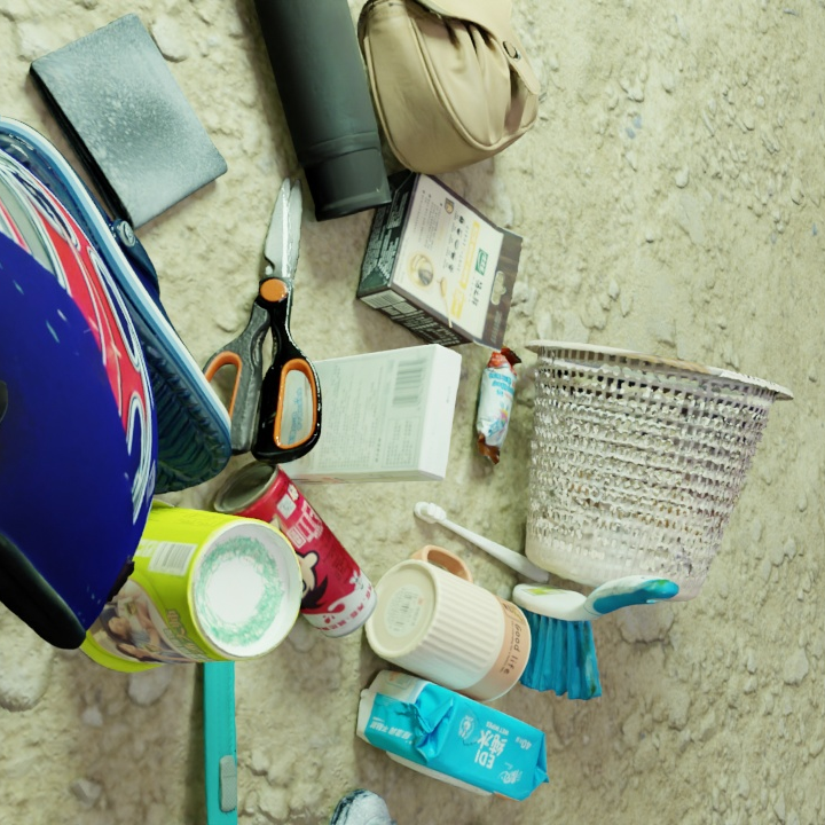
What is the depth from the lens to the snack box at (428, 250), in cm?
86.0
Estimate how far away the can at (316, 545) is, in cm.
73.6
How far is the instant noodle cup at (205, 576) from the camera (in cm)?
63.3
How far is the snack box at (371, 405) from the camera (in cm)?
71.3
